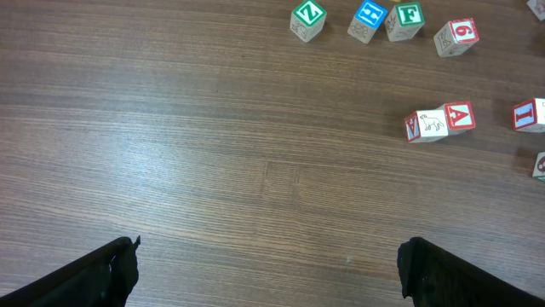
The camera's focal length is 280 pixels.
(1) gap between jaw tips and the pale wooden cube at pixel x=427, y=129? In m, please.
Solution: 0.259 m
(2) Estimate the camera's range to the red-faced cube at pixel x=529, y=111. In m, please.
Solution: 0.300 m
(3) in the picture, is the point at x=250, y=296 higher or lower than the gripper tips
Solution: lower
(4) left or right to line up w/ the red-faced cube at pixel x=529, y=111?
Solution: right
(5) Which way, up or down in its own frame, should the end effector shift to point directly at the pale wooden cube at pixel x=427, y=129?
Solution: down
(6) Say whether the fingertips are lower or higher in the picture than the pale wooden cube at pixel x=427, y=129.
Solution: lower
